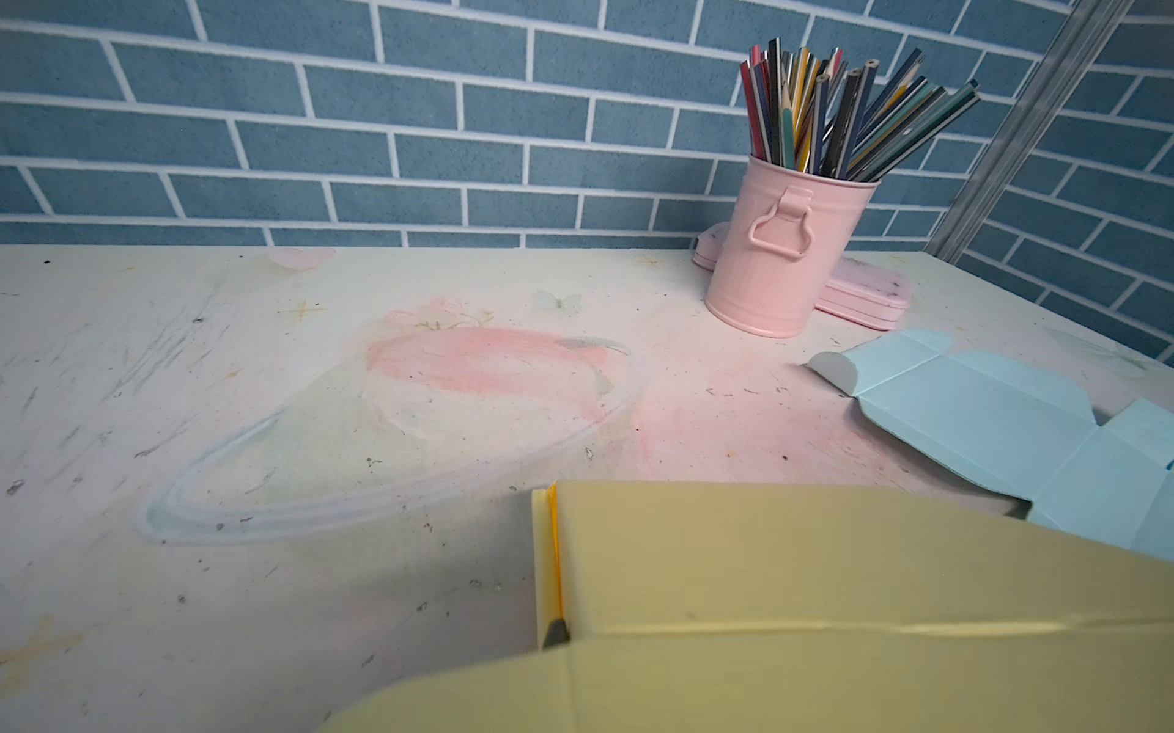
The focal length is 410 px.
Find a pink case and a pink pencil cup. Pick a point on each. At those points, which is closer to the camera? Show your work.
Pink case: at (866, 294), depth ≈ 38.1 cm
Pink pencil cup: at (797, 212), depth ≈ 29.6 cm
Depths: 29.6 < 38.1
Closer: pink pencil cup
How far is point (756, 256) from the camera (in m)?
0.326
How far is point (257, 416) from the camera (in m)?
0.225
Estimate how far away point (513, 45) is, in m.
0.365
